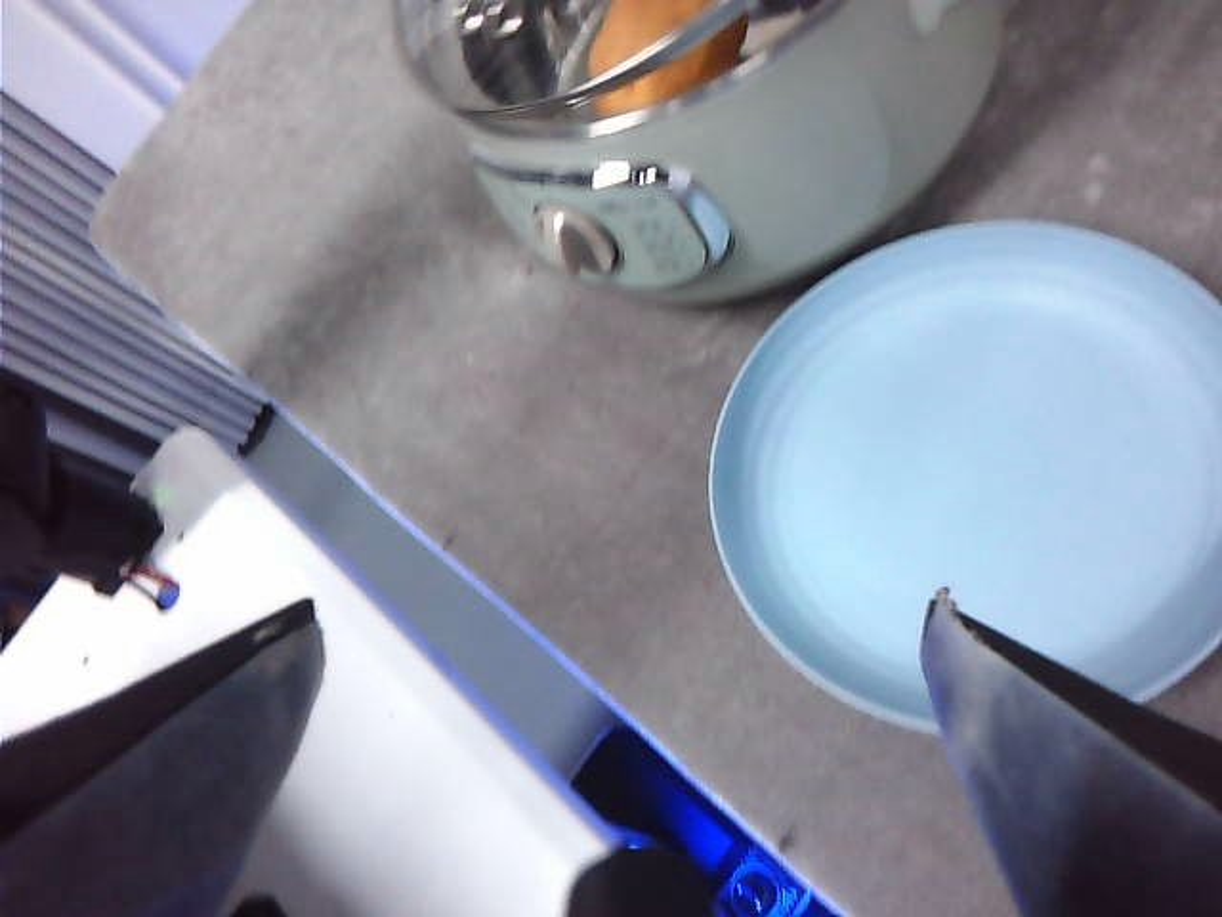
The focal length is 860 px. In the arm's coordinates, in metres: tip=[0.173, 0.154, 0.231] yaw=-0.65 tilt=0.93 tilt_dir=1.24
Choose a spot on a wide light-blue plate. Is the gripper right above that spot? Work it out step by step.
Wide light-blue plate: at (982, 415)
Where the gripper would land: (858, 795)
Gap right in the picture ≈ 0.068 m
Gap up in the picture ≈ 0.138 m
Picture right, in the arm's axes = (cos(yaw), sin(yaw)) = (cos(-0.65), sin(-0.65)) = (0.796, -0.605)
Picture up, in the arm's axes = (-sin(yaw), cos(yaw)) = (0.605, 0.796)
Move = gap right × picture right + gap up × picture up = 0.068 × (0.796, -0.605) + 0.138 × (0.605, 0.796) = (0.138, 0.069) m
Target = tip + move = (0.173, 0.154) + (0.138, 0.069) = (0.311, 0.223) m
Distance to move = √(0.138² + 0.069²) = 0.154 m
Lined up (within 0.02 m)? 0.154 ≥ 0.02, so no
